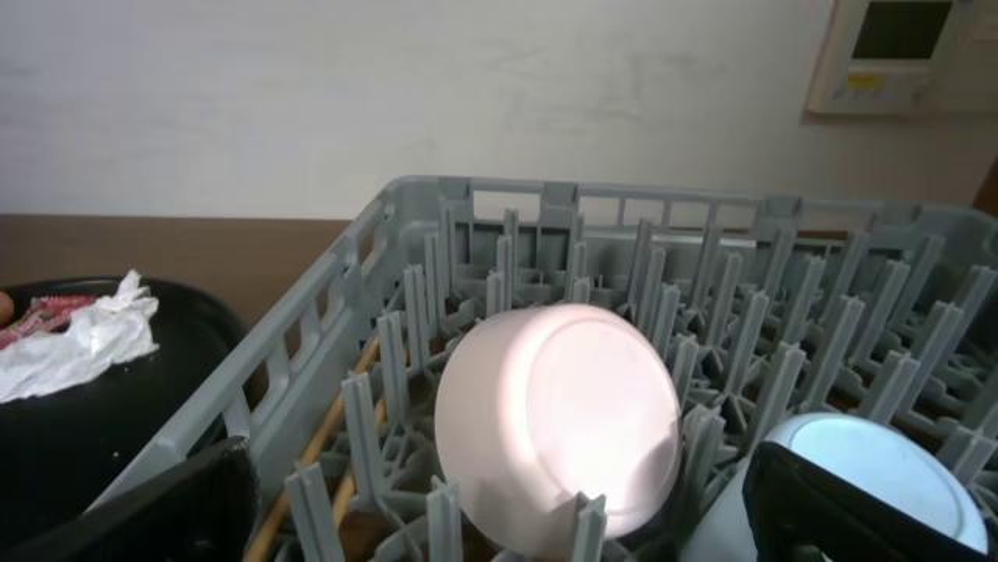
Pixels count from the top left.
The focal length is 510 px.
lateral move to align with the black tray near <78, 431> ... Left: 27 cm.
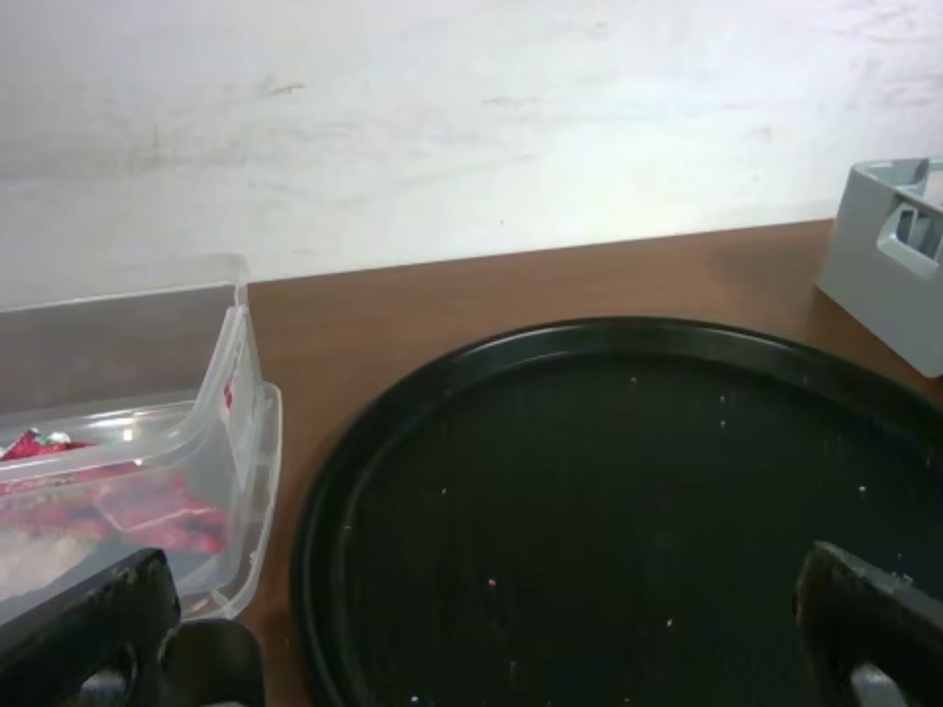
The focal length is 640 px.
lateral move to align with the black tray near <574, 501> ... Right: 4 cm.
